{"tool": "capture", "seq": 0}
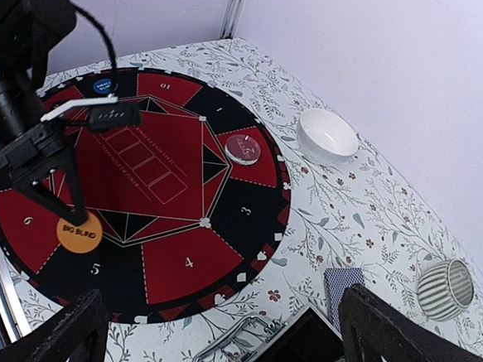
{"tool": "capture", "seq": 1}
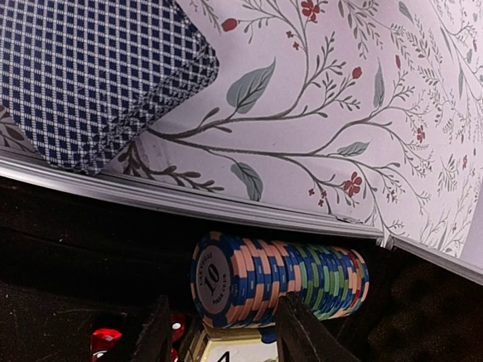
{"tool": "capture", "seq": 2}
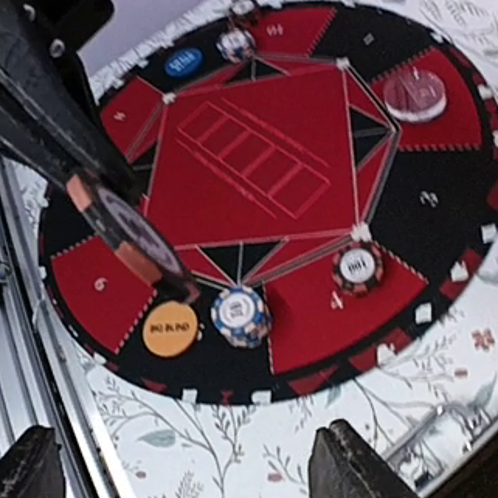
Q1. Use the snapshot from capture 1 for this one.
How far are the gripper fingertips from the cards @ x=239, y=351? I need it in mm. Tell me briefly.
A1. roughly 40 mm

